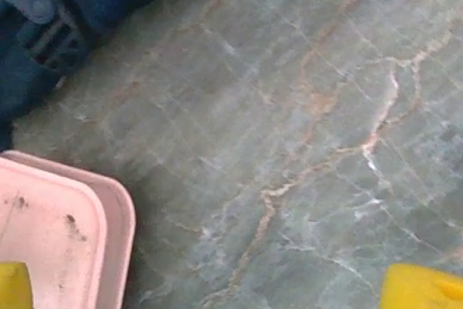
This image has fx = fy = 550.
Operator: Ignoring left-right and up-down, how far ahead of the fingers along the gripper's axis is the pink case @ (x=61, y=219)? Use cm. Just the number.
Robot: 11.2
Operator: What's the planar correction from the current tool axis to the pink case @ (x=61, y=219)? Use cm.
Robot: 6.0 to the left, then 7.9 down
